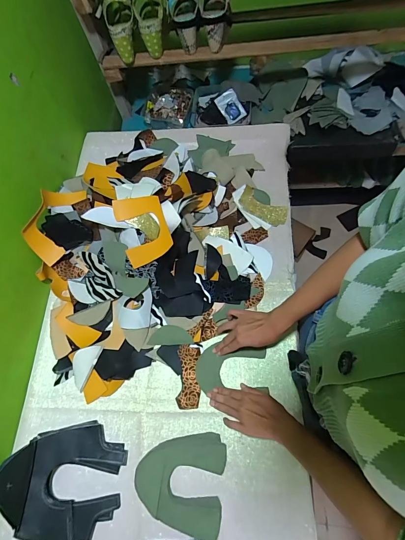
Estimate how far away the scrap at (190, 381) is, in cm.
63.4
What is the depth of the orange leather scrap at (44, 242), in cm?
70.1
